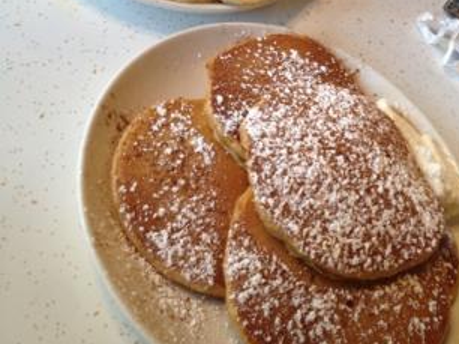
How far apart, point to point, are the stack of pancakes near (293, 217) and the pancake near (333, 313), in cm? About 6 cm apart.
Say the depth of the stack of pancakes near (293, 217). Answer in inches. About 22 in.
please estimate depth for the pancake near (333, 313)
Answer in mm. Somewhere near 540 mm.
